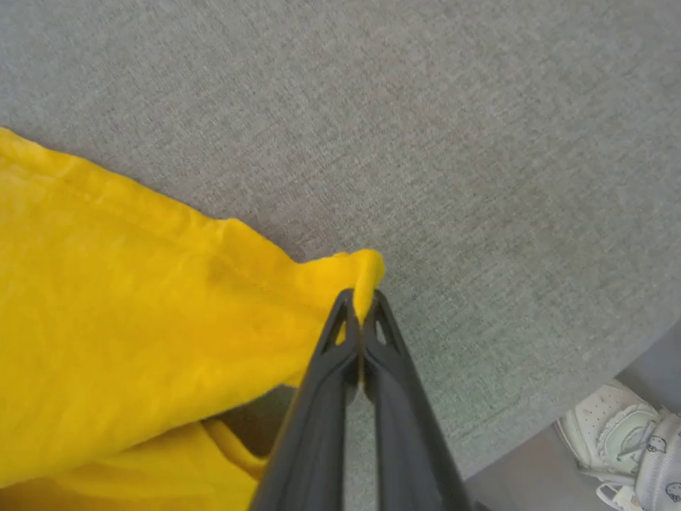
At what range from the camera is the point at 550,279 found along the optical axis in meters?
0.124

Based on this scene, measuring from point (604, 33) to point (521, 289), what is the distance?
0.118 m

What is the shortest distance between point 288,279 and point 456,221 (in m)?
0.066

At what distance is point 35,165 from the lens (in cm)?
15.0

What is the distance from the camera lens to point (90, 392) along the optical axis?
12.1 centimetres

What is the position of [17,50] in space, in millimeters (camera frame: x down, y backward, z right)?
(-107, -182, -168)

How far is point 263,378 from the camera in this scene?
0.115m

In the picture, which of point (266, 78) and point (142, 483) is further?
point (266, 78)

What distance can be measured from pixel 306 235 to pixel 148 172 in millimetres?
71

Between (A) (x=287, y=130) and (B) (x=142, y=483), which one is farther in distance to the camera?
(A) (x=287, y=130)

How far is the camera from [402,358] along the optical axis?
0.250ft

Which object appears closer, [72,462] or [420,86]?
[72,462]

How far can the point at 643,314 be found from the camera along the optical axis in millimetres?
120

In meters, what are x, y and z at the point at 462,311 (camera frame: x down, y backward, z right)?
(0.020, -0.126, 0.044)

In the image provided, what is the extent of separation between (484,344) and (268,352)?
0.247 ft

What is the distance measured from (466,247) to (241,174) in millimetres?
93

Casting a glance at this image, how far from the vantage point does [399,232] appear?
132mm

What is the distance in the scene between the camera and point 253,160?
0.144m

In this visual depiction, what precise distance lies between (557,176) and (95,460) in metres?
0.191

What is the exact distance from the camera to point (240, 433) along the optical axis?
12.8 centimetres

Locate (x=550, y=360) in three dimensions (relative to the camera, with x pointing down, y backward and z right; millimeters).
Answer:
(37, -120, 74)
